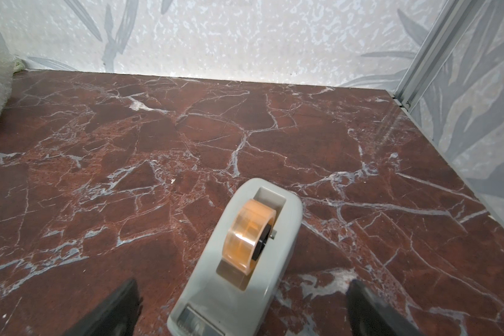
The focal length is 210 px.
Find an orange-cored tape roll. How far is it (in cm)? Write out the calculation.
Pixel: (256, 215)
Opposite edges: (230, 228), (258, 240)
Size in the image = √((258 − 230)² + (240 − 228)²) = 30 px
True size ≈ 2.0 cm
Distance = focal length × true size / size in the image = 210 × 2.0 / 30 = 14.0 cm
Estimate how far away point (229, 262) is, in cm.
13.6
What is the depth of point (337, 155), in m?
0.268
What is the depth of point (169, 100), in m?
0.339
